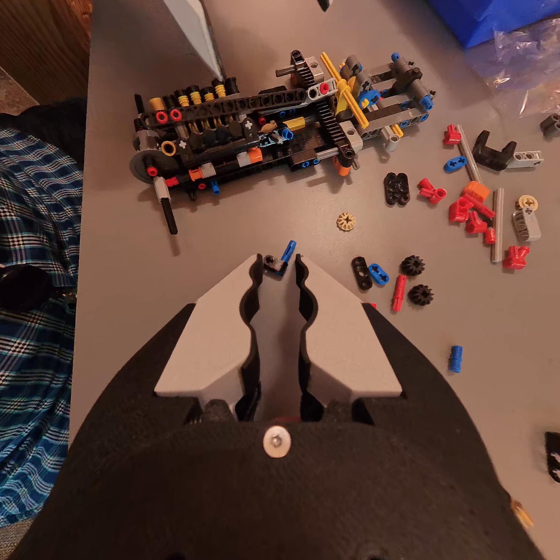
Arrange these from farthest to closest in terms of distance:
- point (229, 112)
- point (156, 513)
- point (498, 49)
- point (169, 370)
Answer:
point (498, 49) → point (229, 112) → point (169, 370) → point (156, 513)

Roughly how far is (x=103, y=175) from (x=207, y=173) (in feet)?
0.272

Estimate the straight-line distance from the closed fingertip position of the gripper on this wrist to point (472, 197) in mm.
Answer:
141

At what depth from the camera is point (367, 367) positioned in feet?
0.228

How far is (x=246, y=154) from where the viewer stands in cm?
15.1

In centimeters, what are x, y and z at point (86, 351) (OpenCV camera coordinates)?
(-11.8, 4.3, 14.3)

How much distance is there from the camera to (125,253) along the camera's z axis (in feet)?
0.515

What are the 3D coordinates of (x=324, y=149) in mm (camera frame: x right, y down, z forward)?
(32, -93, 167)

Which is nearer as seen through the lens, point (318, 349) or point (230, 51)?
point (318, 349)

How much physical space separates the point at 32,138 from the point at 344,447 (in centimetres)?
41.5

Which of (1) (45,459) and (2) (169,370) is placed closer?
(2) (169,370)

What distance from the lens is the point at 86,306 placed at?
5.85 inches

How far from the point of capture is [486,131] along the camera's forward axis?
0.173 metres

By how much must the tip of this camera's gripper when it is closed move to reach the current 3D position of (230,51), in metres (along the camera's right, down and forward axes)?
(-0.042, -0.176, 0.044)

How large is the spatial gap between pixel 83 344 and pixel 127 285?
0.043 meters

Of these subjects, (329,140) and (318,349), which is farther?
(329,140)

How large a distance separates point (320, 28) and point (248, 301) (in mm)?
254

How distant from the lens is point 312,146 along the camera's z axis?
164mm

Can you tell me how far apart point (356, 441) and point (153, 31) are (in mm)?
313

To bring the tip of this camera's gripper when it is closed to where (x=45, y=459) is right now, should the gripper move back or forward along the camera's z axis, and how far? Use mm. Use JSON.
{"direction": "forward", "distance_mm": 46}

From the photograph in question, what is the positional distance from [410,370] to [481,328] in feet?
0.394

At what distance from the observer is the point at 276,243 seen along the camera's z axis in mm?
160

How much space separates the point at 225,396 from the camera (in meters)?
0.067

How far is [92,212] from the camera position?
0.535 feet

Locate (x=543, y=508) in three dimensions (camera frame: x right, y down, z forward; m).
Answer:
(0.143, 0.124, 0.127)

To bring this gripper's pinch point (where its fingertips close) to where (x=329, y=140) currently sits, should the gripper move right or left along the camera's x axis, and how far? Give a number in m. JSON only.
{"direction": "right", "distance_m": 0.034}

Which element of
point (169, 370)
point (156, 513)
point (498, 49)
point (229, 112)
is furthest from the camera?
point (498, 49)
